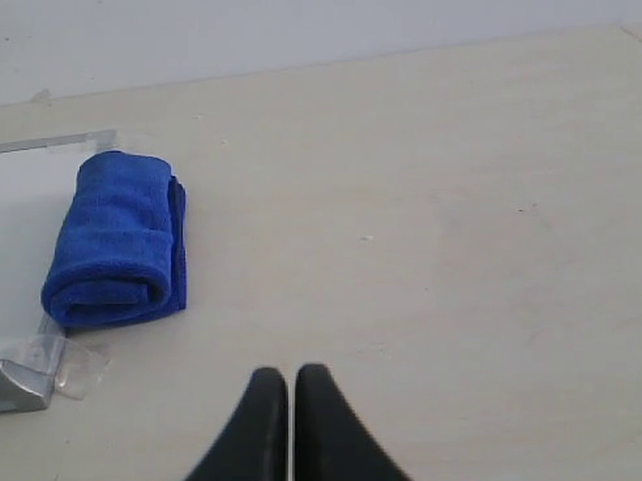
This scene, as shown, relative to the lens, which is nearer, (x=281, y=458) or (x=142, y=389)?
(x=281, y=458)

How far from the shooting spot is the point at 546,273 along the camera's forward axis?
0.389m

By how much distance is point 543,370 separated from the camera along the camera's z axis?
1.084ft

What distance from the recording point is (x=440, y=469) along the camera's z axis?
0.290m

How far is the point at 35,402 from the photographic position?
1.083ft

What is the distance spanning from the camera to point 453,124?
21.38 inches

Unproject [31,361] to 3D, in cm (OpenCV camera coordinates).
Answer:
(-15.9, 6.7, 34.8)

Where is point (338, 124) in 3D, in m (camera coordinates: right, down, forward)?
(0.015, -0.101, 0.561)

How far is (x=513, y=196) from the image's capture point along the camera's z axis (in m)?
0.454

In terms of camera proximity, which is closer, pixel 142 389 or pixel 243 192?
pixel 142 389

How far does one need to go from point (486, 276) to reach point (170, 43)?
41.0 cm

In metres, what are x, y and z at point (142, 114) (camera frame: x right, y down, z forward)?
(-0.170, -0.121, 0.608)

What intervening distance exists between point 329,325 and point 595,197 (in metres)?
0.211

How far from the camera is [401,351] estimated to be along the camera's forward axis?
347 millimetres

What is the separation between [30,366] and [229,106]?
33.7 centimetres

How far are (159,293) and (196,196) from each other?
13.3cm

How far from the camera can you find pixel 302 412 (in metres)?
0.097

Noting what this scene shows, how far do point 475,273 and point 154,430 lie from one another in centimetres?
20.6

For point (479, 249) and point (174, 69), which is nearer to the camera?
point (479, 249)

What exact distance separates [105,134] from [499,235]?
35.5 cm

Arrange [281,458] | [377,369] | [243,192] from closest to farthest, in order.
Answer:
1. [281,458]
2. [377,369]
3. [243,192]

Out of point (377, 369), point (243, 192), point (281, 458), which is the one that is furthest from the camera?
point (243, 192)

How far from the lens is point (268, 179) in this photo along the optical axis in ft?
1.634
